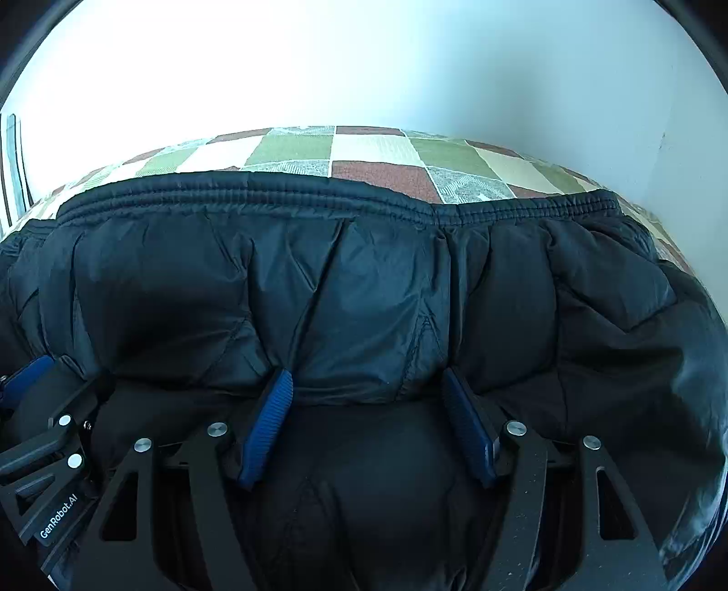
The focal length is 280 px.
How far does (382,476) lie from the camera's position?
0.08m

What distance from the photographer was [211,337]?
101 millimetres

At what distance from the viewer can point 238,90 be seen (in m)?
0.32

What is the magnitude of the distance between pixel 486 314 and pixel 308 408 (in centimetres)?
8.7

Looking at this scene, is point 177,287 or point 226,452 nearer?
point 226,452

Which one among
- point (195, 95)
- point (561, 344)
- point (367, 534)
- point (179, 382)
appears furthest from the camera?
point (195, 95)

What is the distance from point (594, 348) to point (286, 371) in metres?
0.14

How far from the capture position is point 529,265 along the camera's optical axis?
127 millimetres

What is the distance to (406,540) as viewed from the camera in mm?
61

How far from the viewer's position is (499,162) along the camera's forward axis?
1.104 ft

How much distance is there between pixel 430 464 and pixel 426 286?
0.07 metres

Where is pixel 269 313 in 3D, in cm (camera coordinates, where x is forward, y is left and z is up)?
(10.6, 3.9, -0.3)

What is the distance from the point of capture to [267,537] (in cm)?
5.7

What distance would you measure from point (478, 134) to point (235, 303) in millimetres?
468

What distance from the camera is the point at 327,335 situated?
108 millimetres

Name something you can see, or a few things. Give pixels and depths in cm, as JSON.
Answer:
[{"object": "bedspread", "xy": [378, 150], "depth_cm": 29.7}, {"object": "jacket", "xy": [364, 291], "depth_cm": 11.3}]

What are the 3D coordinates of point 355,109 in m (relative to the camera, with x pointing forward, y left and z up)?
(0.364, 0.021, 0.306)

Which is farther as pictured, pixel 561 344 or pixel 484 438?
pixel 561 344
